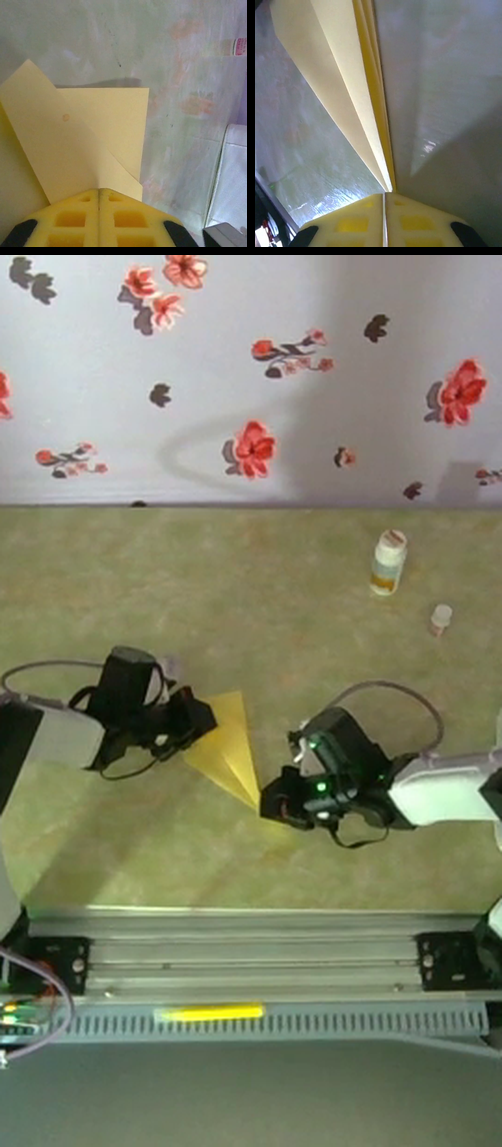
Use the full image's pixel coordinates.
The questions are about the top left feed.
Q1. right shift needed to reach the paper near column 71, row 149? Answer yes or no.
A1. No.

